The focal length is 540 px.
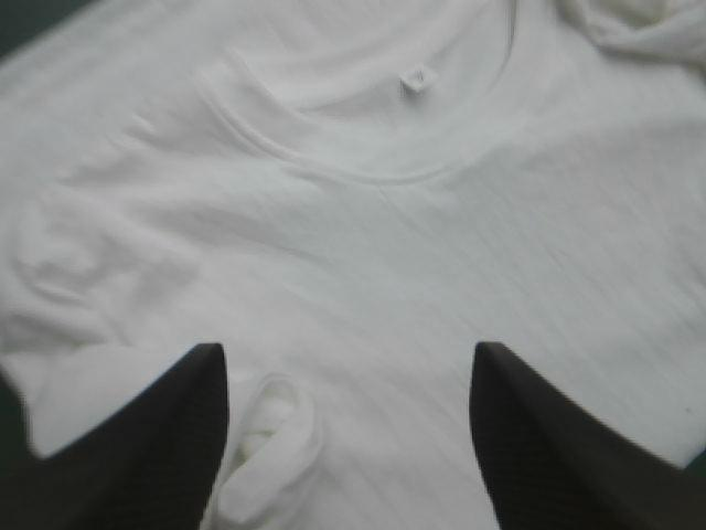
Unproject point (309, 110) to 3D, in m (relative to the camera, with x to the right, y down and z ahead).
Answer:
(-0.019, -0.061, 0.263)

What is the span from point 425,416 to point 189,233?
0.443ft

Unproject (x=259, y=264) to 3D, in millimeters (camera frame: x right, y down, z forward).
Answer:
(-41, 12, 249)

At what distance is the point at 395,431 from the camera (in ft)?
0.802

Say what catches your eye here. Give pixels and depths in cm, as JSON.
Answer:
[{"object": "white cloth", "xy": [386, 254], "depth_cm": 25.7}]

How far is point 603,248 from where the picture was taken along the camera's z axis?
0.272 metres

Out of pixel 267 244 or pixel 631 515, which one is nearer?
pixel 631 515

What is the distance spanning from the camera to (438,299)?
0.257m

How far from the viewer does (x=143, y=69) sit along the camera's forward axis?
25.6 centimetres

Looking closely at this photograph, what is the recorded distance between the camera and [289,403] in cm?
24.0

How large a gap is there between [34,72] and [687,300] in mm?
328

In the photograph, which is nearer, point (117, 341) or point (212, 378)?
point (212, 378)

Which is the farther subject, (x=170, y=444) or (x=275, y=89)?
(x=275, y=89)

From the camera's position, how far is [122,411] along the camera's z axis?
0.088 metres

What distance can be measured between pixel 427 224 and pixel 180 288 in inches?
4.64

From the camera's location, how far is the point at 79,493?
0.215 feet

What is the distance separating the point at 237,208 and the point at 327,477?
0.411 ft

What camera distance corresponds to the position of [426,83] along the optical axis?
271mm
